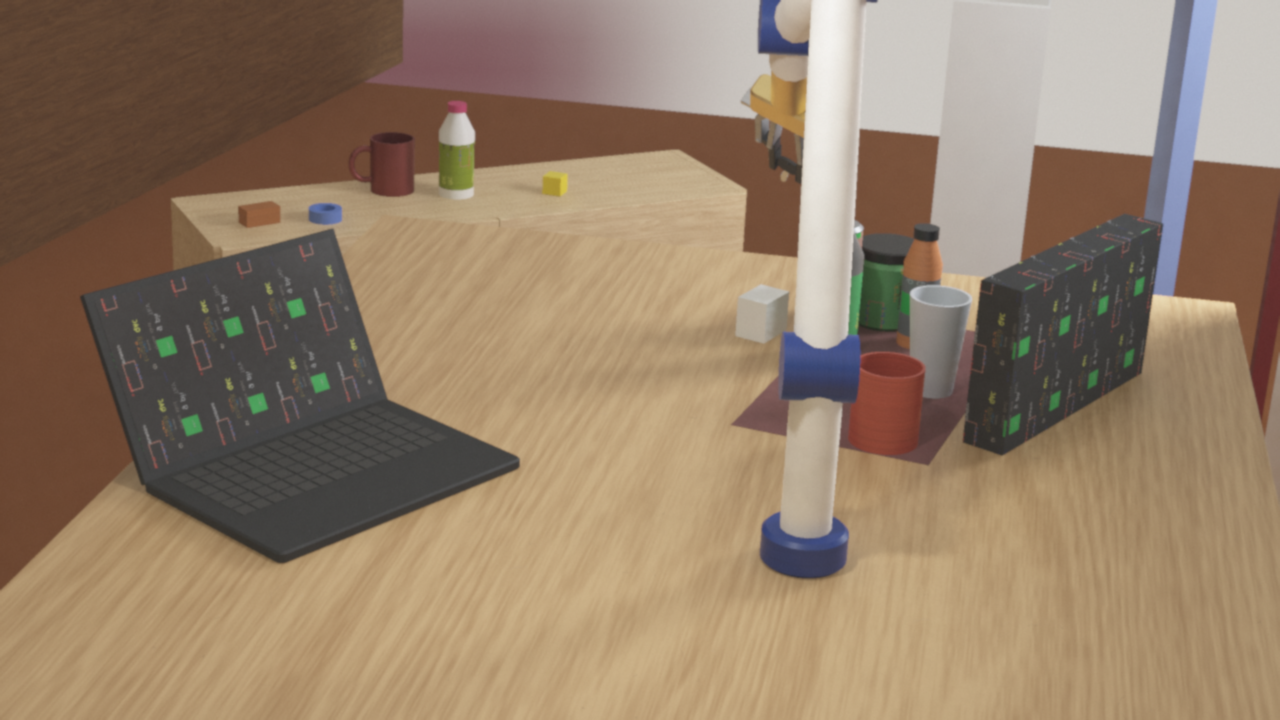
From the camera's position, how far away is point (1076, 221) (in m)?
6.02

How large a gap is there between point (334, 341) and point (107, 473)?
7.019ft

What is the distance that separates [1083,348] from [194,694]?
1.07 metres

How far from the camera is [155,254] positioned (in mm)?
5398

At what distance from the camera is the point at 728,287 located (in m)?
2.63

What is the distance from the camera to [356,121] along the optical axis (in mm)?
6664

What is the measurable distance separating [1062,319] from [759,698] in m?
0.69

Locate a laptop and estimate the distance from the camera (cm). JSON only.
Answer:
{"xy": [271, 401], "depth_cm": 211.6}

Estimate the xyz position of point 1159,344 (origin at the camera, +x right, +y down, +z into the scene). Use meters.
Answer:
(0.630, -0.019, 2.507)

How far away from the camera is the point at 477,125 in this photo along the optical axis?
6.68 meters

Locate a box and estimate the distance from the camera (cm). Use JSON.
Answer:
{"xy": [1060, 331], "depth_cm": 220.7}

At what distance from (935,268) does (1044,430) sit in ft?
0.88

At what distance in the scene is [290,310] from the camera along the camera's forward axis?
84.68 inches

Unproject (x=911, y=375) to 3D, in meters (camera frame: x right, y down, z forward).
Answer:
(0.289, 0.016, 2.196)

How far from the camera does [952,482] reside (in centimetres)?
211.3

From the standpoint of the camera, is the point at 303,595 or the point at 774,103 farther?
the point at 774,103

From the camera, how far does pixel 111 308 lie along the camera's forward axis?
6.585 feet

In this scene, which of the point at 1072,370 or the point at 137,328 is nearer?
the point at 137,328

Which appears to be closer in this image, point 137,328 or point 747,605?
point 747,605
